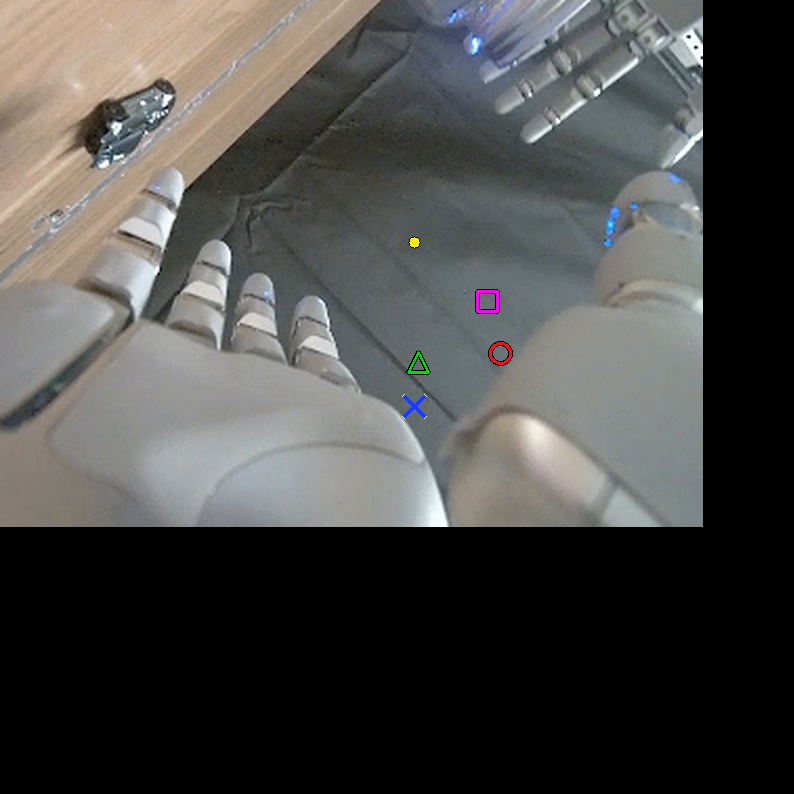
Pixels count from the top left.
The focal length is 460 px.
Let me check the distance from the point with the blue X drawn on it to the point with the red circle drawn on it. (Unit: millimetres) approximately 193 millimetres
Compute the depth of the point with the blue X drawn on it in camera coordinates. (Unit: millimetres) approximately 820 millimetres
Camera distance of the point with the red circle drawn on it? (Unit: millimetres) approximately 900 millimetres
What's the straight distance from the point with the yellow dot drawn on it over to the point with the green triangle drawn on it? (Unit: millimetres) approximately 197 millimetres
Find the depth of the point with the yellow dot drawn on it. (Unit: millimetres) approximately 878 millimetres
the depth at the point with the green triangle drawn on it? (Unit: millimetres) approximately 837 millimetres
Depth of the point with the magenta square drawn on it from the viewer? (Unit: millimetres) approximately 912 millimetres
